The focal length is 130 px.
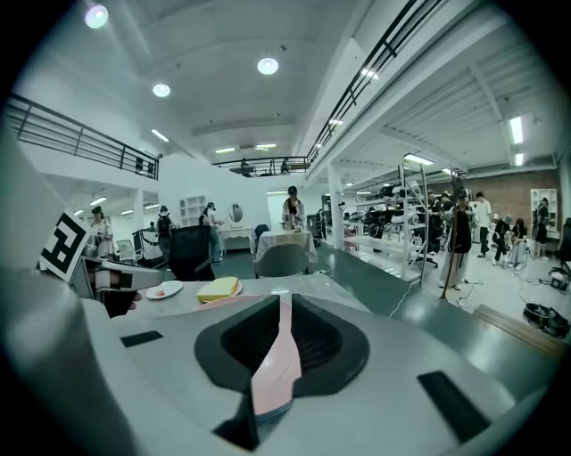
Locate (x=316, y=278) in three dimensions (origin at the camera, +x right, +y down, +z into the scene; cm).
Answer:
(10.9, 17.9, 47.8)

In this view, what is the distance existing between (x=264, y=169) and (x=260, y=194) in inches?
94.62

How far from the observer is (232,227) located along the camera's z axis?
394.5cm

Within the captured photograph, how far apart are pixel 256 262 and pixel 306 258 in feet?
1.292

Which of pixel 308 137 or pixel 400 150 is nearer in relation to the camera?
pixel 400 150

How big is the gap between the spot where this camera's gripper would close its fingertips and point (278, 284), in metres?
0.374

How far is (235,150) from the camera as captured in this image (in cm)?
748.3

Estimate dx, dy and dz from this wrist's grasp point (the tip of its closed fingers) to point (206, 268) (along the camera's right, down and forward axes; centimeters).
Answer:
(-77.7, 32.4, 107.5)

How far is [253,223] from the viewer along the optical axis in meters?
4.114

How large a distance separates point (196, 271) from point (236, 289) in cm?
72.1

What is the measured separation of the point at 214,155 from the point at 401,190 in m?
9.313

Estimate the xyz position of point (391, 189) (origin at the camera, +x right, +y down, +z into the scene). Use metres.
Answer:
(1.610, -0.632, 1.737)

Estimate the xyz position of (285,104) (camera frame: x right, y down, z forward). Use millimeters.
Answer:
(-76, -5220, 4415)

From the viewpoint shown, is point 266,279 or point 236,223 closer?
point 266,279

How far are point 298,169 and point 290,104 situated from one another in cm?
287.1

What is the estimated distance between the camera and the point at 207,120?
14.681ft

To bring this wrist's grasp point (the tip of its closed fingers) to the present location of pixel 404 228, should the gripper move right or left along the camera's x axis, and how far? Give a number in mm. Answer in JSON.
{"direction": "right", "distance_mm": 1584}

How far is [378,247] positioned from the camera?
209.5cm

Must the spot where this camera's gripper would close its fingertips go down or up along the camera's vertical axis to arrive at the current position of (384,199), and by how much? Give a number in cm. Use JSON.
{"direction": "up", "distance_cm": 52.5}

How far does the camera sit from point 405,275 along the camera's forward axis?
5.089 ft

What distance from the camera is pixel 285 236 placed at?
1781mm

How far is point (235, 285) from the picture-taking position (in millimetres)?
408

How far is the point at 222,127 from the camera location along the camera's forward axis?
526.9cm

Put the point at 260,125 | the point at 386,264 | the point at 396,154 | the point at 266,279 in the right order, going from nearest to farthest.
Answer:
the point at 266,279 → the point at 386,264 → the point at 396,154 → the point at 260,125

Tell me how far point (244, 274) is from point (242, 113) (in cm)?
641.7

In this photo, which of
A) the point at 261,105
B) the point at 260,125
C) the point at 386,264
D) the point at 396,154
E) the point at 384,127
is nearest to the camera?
the point at 384,127

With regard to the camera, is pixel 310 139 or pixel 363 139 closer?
pixel 363 139
